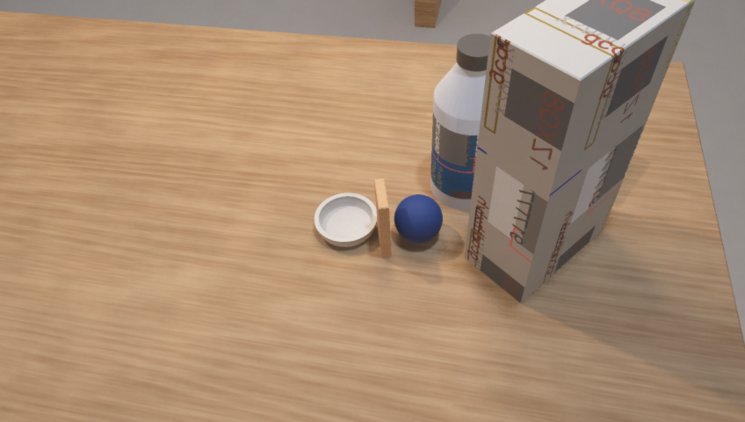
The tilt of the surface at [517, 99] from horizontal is 90°.
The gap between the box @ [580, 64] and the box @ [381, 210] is 0.06 m.
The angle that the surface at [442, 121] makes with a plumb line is 0°.
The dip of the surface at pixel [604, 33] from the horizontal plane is 0°.
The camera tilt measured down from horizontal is 50°.
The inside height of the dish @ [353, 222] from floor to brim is 0.01 m.
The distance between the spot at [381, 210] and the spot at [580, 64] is 0.20 m.
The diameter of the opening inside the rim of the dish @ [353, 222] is 0.05 m.
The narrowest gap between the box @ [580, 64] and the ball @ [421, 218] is 0.03 m.
